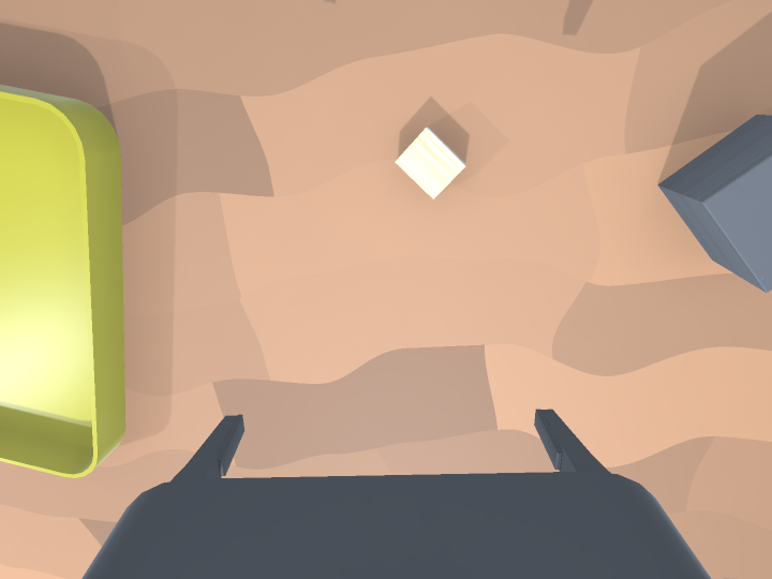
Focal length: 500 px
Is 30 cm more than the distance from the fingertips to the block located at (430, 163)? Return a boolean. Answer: True
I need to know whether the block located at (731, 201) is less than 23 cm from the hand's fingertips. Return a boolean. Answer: True
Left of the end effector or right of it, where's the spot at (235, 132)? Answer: Left
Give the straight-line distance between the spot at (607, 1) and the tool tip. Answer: 20.3 cm
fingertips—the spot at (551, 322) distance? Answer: 14.4 cm
